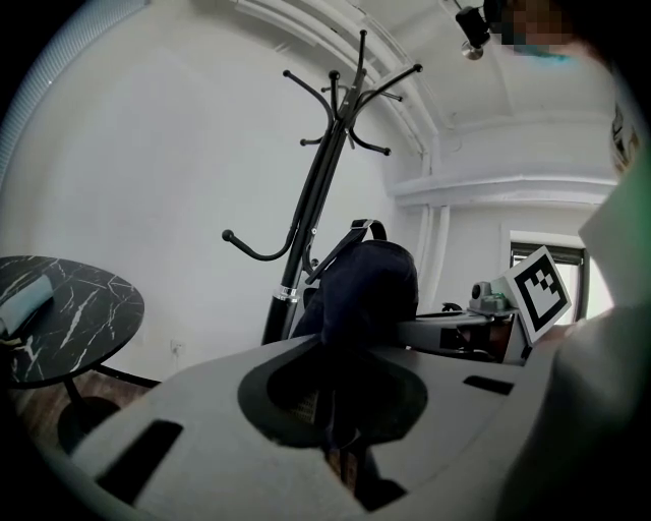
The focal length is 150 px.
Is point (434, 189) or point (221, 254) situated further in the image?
point (434, 189)

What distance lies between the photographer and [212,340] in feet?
2.264

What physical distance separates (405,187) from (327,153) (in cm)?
144.7

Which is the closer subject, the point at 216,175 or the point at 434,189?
the point at 216,175

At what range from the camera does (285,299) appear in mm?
265

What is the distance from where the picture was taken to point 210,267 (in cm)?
67.3

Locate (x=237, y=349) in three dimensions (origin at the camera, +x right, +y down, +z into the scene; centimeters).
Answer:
(-53.5, 54.7, 77.7)

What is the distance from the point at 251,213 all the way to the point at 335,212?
0.578m

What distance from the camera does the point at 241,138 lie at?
0.662 m

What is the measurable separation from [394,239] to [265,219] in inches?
51.74

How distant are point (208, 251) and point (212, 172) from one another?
40.8 cm

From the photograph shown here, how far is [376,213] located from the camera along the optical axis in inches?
54.15

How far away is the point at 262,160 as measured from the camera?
75.5 cm

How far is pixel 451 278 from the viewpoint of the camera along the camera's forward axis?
1.169 meters

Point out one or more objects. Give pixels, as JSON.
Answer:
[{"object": "bag", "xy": [361, 289]}]

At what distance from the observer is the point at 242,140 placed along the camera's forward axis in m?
0.667

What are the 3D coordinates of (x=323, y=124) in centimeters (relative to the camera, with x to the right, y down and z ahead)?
(-1.4, -101.9, 93.9)

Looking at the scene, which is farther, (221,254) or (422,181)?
(422,181)
